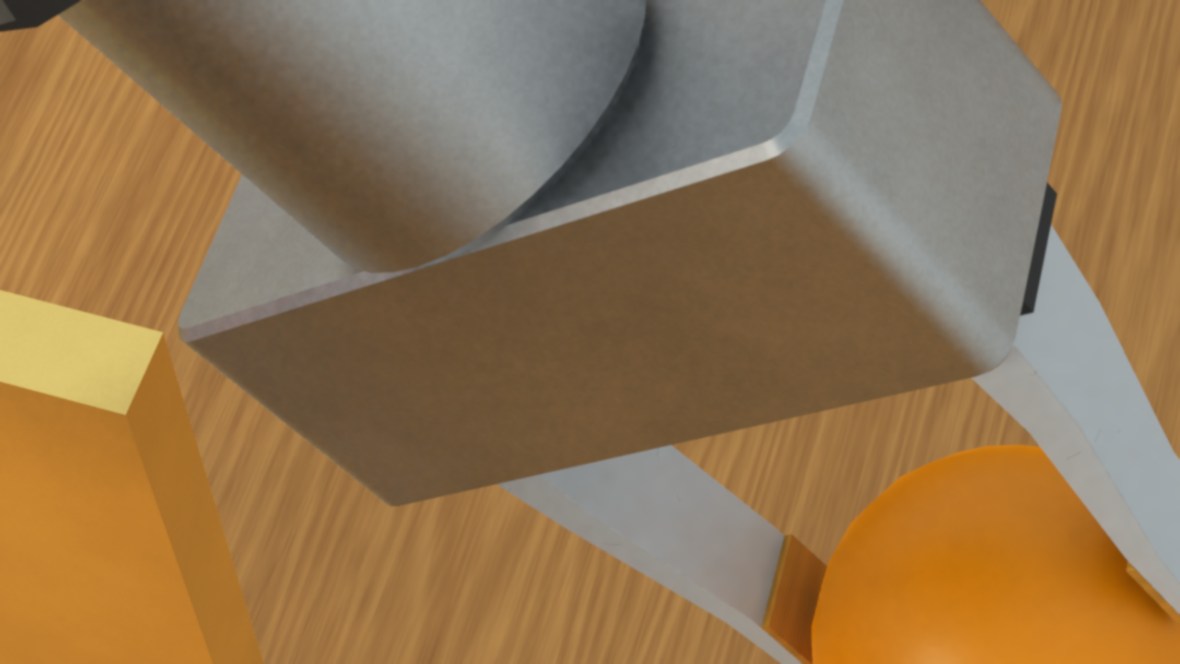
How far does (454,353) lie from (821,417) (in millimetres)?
1275

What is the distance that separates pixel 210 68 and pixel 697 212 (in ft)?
0.23

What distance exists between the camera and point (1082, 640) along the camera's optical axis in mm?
414

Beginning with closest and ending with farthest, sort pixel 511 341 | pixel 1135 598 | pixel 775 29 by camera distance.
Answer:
pixel 775 29 < pixel 511 341 < pixel 1135 598

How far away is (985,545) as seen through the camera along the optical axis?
0.42 meters

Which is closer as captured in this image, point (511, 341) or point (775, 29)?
point (775, 29)

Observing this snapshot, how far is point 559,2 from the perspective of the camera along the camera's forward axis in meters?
0.34

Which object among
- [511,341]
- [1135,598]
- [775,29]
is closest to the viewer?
[775,29]

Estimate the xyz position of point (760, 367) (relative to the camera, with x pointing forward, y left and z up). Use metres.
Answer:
(0.358, -0.025, -0.005)

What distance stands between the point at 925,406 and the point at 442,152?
133.3 cm

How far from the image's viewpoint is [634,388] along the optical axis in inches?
14.62

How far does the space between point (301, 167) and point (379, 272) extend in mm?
26

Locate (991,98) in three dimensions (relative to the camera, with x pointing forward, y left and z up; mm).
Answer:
(353, -59, 35)

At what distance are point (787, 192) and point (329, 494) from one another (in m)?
1.31

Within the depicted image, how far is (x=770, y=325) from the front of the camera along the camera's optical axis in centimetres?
34.8

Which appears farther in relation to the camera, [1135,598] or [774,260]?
[1135,598]

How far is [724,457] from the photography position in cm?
162.2

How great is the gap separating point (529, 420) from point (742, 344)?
0.05m

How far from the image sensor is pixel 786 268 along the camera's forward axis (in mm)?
336

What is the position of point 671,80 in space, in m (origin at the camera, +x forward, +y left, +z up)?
(0.342, -0.012, 0.036)

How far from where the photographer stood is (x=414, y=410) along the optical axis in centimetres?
39.5

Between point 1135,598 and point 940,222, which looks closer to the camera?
point 940,222

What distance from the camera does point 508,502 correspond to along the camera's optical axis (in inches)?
63.19
